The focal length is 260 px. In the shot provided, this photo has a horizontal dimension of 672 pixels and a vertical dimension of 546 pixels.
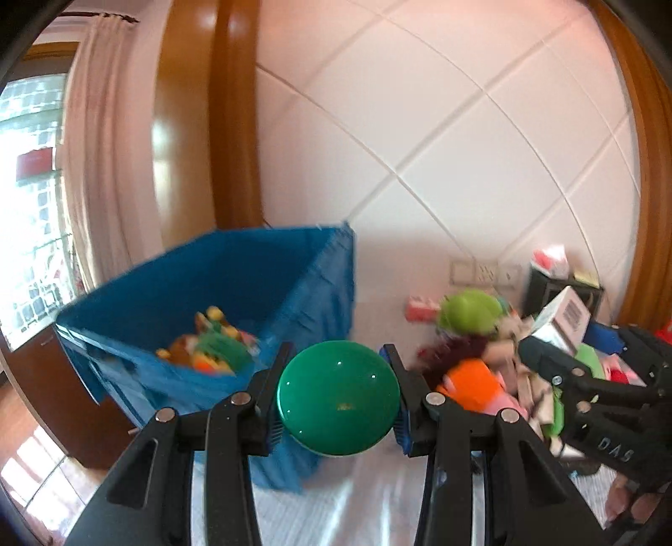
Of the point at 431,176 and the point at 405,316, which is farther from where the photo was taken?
the point at 405,316

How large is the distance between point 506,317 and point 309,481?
55.7cm

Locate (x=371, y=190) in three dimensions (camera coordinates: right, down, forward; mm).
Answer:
(104, -269, 704)

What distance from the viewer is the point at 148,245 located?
1.04m

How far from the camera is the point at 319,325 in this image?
24.9cm

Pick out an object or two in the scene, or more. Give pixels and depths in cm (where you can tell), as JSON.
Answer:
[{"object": "white box", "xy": [563, 317]}, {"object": "tiled wall", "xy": [441, 147], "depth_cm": 60.7}, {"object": "open blue bin", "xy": [219, 303]}, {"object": "glossy green ball", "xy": [338, 398], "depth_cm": 7.5}, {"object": "pale table", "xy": [336, 504], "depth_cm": 26.7}]

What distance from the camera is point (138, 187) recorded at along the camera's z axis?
36.52 inches

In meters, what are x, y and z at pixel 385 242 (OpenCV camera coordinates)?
(0.148, -0.121, 0.752)

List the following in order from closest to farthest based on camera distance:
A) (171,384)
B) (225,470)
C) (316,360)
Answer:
(225,470)
(316,360)
(171,384)

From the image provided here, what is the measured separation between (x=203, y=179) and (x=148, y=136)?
2.072ft

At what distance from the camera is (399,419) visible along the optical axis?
0.08m

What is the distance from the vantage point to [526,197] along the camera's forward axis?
0.58 meters

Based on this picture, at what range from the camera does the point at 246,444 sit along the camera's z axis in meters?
0.06

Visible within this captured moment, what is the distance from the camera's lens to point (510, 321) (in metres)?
0.50

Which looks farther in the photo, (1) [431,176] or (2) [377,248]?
(2) [377,248]

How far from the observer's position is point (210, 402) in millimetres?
153

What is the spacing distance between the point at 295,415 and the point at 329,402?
0.039ft
